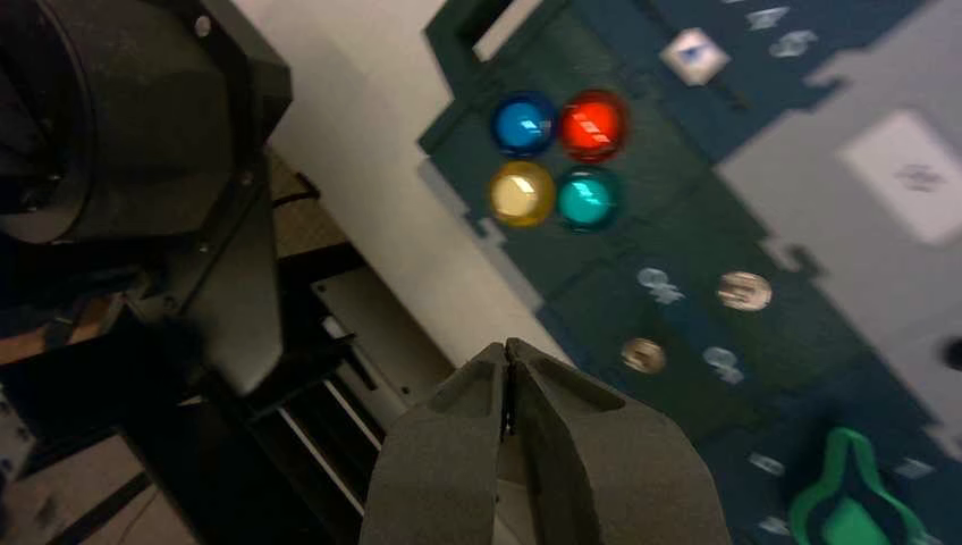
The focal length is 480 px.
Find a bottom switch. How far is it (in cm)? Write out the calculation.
Pixel: (644, 355)
Endpoints: (623, 345), (664, 366)
Apparent size = √((664 - 623)² + (366 - 345)²) = 46 px
True size ≈ 2.1 cm
Distance = focal length · true size / apparent size = 480 · 2.1 / 46 = 21.9 cm
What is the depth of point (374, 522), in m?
0.069
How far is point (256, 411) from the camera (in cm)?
33.4
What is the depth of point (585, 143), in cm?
22.1
